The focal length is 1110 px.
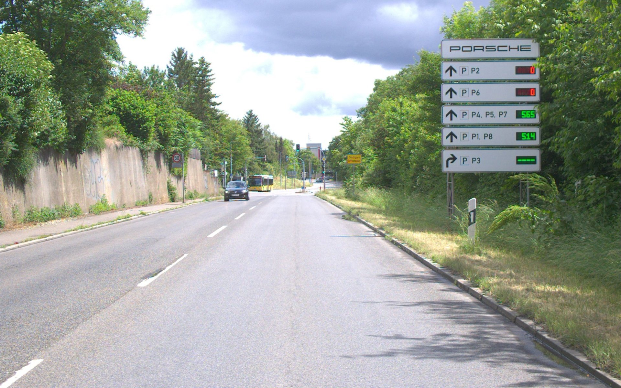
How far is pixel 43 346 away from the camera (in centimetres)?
1000

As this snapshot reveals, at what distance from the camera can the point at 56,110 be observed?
35.4 m

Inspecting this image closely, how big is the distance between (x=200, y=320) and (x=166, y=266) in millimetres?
6905

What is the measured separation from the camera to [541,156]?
2798 centimetres

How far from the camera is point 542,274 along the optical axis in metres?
16.2

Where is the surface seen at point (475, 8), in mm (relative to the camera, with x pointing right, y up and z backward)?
(6270, 6777, -41566)

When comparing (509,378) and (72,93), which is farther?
(72,93)

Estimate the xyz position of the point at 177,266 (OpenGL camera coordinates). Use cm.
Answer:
(-219, -127, -1847)

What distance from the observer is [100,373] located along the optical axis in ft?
28.1

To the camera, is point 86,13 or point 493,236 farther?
point 86,13

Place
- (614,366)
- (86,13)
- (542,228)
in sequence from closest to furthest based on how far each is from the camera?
(614,366), (542,228), (86,13)

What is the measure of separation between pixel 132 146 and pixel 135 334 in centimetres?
4528

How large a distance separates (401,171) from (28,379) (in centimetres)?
6204

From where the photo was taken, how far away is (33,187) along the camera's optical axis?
35.5m

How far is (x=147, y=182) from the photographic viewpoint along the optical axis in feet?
199

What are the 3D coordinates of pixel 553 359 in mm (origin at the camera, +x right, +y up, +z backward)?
(2112, -1447, -9536)

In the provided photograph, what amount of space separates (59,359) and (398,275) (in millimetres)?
8602

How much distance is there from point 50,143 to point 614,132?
20793mm

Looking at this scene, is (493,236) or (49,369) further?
(493,236)

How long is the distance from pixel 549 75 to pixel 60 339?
19.8 m

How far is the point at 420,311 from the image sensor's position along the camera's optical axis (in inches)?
496

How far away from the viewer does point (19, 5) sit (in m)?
42.4

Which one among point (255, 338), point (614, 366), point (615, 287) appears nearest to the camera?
point (614, 366)
